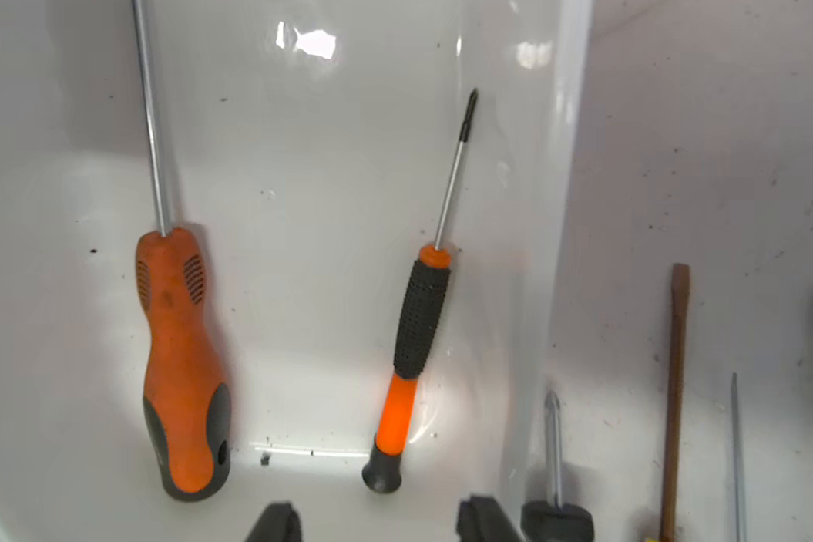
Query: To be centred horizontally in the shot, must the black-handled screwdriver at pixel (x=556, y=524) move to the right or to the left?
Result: Left.
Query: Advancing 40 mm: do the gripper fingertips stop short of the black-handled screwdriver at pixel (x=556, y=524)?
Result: Yep.
